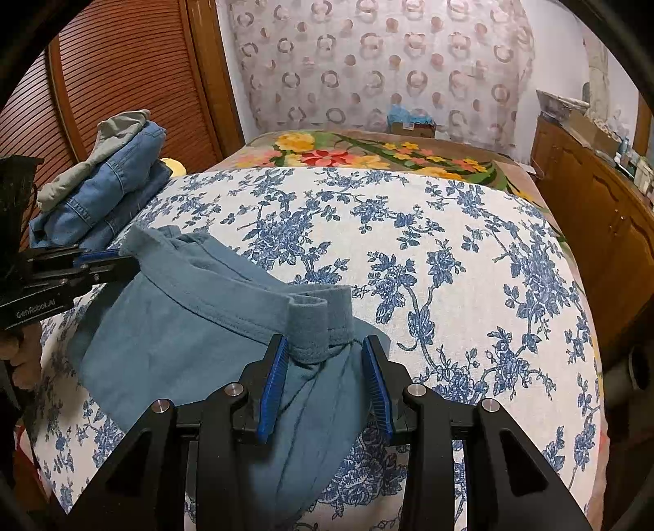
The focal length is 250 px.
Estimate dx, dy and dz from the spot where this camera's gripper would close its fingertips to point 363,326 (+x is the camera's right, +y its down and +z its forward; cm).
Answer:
(2.3, -1.1, 2.2)

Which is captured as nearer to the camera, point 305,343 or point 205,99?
point 305,343

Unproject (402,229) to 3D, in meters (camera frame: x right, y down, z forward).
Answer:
(0.069, -0.047, 0.218)

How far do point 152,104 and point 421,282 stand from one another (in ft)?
3.979

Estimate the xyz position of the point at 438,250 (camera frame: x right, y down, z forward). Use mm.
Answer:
(94, -27, 197)

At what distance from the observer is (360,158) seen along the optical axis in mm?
1037

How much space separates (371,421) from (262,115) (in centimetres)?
244.3

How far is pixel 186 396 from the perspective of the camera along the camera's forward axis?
13.0 centimetres

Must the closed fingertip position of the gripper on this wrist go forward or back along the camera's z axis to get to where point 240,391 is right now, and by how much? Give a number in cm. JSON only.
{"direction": "back", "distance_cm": 5.1}

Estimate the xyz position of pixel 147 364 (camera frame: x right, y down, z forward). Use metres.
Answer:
(-0.121, 0.056, 0.144)

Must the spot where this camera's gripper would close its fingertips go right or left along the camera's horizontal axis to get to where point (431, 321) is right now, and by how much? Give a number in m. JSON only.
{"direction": "right", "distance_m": 0.068}

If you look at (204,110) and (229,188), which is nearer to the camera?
(229,188)

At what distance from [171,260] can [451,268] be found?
0.230 meters

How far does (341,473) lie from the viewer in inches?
4.15

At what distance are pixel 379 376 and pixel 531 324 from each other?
0.138 metres

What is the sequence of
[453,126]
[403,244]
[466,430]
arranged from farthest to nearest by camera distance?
[453,126] > [403,244] > [466,430]

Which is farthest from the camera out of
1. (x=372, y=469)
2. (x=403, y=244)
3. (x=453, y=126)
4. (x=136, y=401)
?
(x=453, y=126)

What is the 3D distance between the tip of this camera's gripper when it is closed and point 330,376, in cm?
1.3

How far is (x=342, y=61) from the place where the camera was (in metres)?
1.402

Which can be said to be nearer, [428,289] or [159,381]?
[159,381]

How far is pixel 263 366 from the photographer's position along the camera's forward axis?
0.097 metres

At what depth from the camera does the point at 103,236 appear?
27.9 centimetres

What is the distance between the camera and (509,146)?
1412mm

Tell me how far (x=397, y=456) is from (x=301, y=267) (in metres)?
0.148

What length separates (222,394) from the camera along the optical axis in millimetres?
76

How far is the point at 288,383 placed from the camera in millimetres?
128
